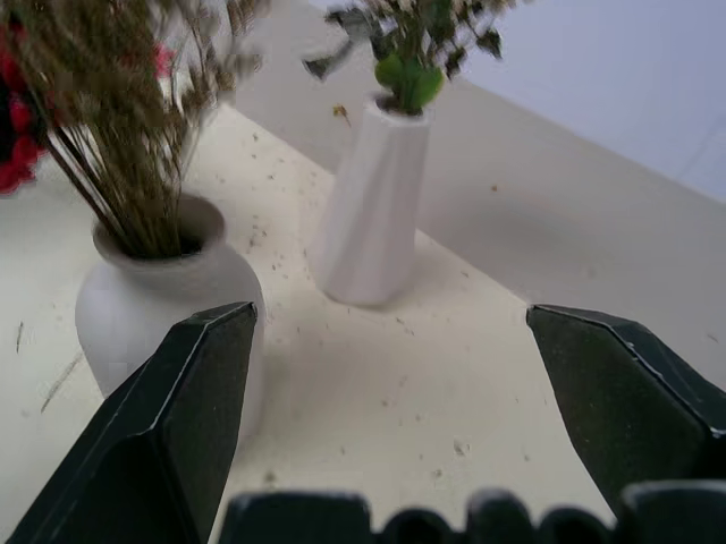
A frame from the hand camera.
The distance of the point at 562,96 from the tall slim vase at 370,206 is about 48.2 cm.
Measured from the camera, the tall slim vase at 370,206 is 28.1 cm away.
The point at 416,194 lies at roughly 28.3 cm from the camera.
